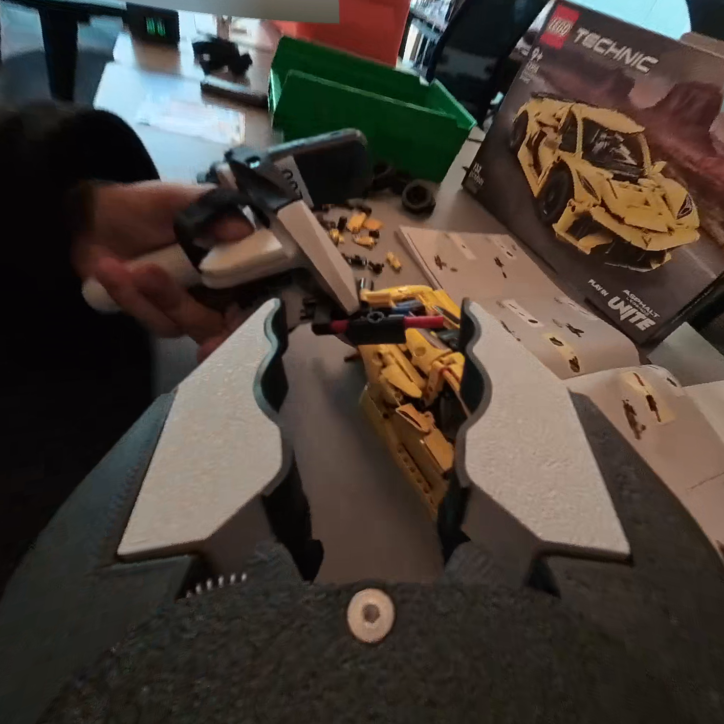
nearer to lens (the held sub-assembly at x=378, y=326 / the yellow car at x=417, y=405):
the held sub-assembly
the point at x=415, y=183 to the held sub-assembly at x=378, y=326 dist:
45.3 cm
the point at x=239, y=138 depth:
54.9 cm
the point at x=109, y=202 rearward offset from the point at x=2, y=575:
5.2 cm
